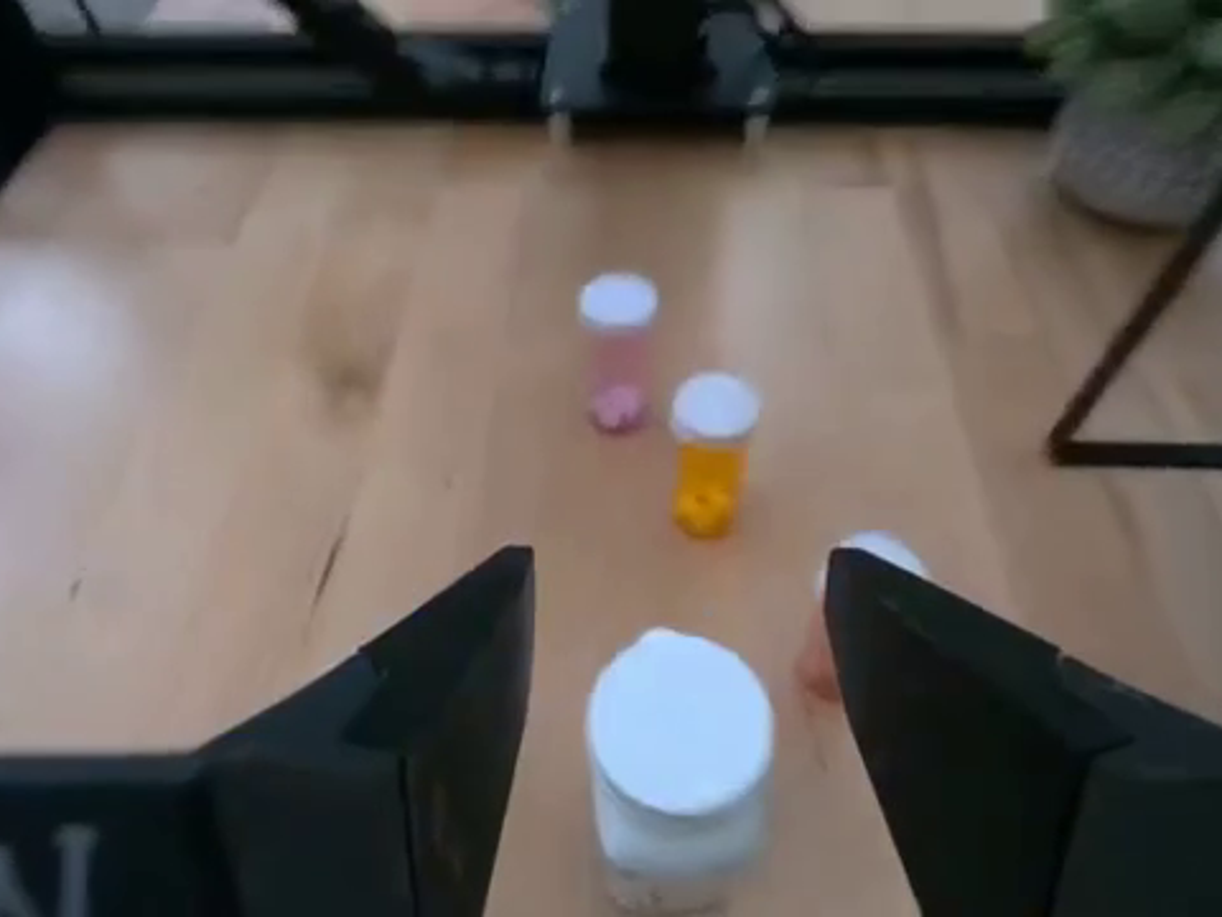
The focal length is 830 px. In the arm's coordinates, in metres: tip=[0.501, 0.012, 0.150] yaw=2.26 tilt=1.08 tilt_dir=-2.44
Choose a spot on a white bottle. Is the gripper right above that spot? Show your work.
White bottle: pixel (681, 714)
Going straight down, the gripper lands at: (673, 791)
Error right in the image ≈ 0.003 m
Error up in the image ≈ 0.016 m
Image right, in the arm's axes = (cos(yaw), sin(yaw)) = (cos(2.26), sin(2.26)) = (-0.636, 0.772)
Image up, in the arm's axes = (-sin(yaw), cos(yaw)) = (-0.772, -0.636)
Move = error right * image right + error up * image up = 0.003 * (-0.636, 0.772) + 0.016 * (-0.772, -0.636) = (-0.014, -0.008) m
Target = tip + move = (0.501, 0.012) + (-0.014, -0.008) = (0.487, 0.004) m
Length of the move = sqrt((-0.014)^2 + (-0.008)^2) = 0.016 m
Lined up (within 0.02 m)? 0.016 < 0.02, so yes
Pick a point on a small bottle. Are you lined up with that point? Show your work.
Small bottle: pixel (619, 294)
Going straight down, the gripper lands at: (673, 791)
Error right in the image ≈ -0.010 m
Error up in the image ≈ 0.172 m
Image right, in the arm's axes = (cos(yaw), sin(yaw)) = (cos(2.26), sin(2.26)) = (-0.636, 0.772)
Image up, in the arm's axes = (-sin(yaw), cos(yaw)) = (-0.772, -0.636)
Move = error right * image right + error up * image up = -0.010 * (-0.636, 0.772) + 0.172 * (-0.772, -0.636) = (-0.126, -0.117) m
Target = tip + move = (0.501, 0.012) + (-0.126, -0.117) = (0.375, -0.105) m
Length of the move = sqrt((-0.126)^2 + (-0.117)^2) = 0.172 m
Lined up (within 0.02 m)? 0.172 >= 0.02, so no
